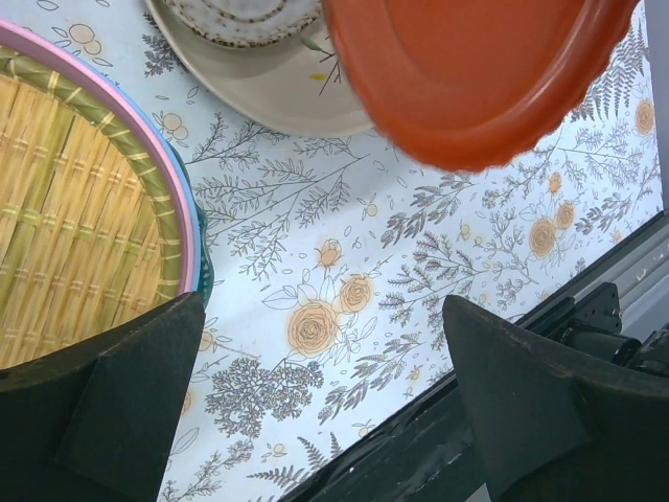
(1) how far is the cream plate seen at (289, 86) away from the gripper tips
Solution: 0.168 meters
